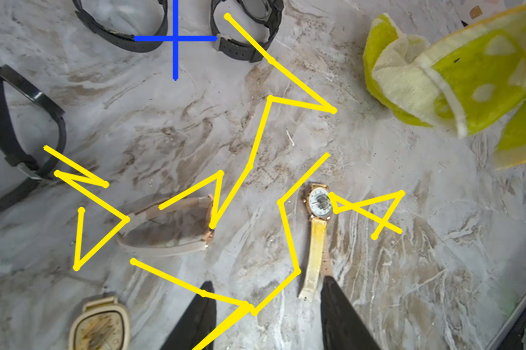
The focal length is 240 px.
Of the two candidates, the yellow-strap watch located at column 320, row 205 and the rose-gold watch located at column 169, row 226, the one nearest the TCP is the rose-gold watch.
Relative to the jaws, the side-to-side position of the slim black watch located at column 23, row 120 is 17.7 centimetres left.
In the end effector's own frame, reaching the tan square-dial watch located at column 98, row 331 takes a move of 11.1 centimetres left, 8.4 centimetres down and 3.2 centimetres forward.
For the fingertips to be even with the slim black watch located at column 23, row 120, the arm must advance 10.7 centimetres.
